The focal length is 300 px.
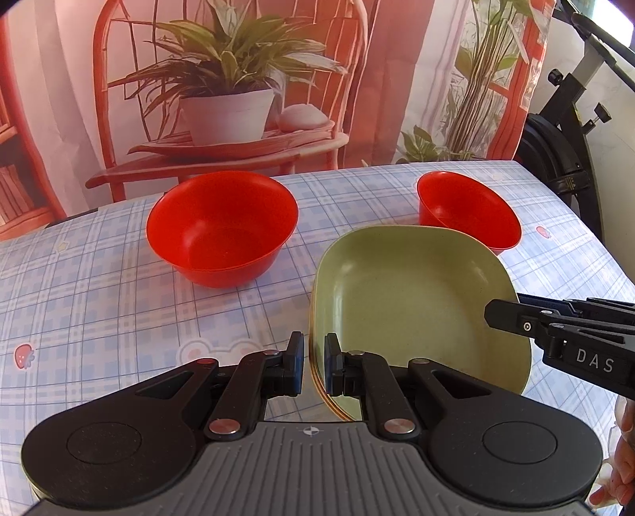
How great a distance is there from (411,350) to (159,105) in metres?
0.427

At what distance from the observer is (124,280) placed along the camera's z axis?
0.221 meters

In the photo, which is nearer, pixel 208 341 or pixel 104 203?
pixel 208 341

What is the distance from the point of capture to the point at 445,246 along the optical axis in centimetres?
20.2

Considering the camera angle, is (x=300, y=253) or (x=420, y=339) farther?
(x=300, y=253)

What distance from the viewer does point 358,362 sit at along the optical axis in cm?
10.0

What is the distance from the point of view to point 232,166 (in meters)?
0.452

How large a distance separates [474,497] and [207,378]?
0.075 m

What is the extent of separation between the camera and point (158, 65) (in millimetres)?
289

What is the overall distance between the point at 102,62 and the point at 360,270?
417 millimetres

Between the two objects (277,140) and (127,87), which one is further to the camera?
(277,140)

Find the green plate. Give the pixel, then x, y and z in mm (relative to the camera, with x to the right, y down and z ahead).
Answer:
(417, 302), at (75, 24, 198)

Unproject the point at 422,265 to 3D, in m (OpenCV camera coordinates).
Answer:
(0.083, -0.002, 0.210)

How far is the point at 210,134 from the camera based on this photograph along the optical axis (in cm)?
40.0

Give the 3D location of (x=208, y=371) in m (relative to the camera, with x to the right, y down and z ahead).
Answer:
(-0.031, 0.031, 0.083)

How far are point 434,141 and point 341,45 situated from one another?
0.315 m

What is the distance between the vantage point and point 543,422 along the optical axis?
48 mm

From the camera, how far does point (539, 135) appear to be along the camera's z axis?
59.7 cm
